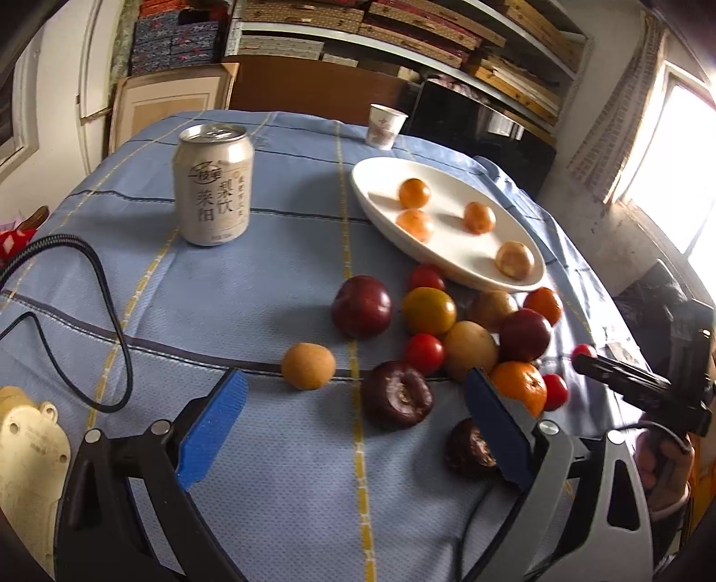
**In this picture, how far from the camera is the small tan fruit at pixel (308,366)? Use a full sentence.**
The small tan fruit at pixel (308,366) sits 13.7 centimetres from the camera.

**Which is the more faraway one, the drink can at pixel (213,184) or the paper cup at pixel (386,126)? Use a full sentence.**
Of the drink can at pixel (213,184) and the paper cup at pixel (386,126), the one with the larger depth is the paper cup.

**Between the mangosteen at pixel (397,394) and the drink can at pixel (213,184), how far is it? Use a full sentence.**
The segment joining the drink can at pixel (213,184) and the mangosteen at pixel (397,394) has a length of 17.9 centimetres.

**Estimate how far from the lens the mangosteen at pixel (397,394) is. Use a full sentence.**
The distance between the lens and the mangosteen at pixel (397,394) is 14.2 centimetres.

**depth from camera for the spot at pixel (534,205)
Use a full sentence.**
The spot at pixel (534,205) has a depth from the camera of 54.1 centimetres.

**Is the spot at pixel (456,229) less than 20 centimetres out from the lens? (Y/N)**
N

